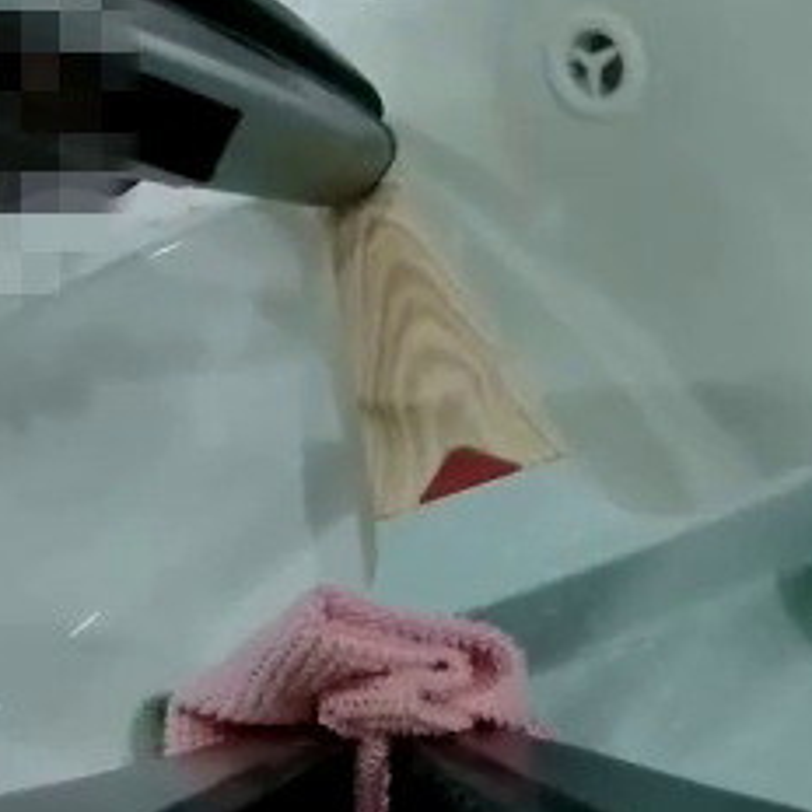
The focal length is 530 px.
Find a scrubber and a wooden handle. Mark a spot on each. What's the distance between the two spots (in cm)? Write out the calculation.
Scrubber: pixel (344, 684), depth ~ 10.4 cm
Wooden handle: pixel (425, 355), depth ~ 11.2 cm
Offset across the image ~ 7.1 cm
Depth offset = 11.2 - 10.4 = 0.8 cm
Total distance = sqrt(offset across the image**2 + depth offset**2) = sqrt(7.1**2 + 0.8**2) = 7.1 cm
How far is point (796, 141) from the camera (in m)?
0.082
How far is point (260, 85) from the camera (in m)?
0.096
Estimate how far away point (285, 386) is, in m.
0.197
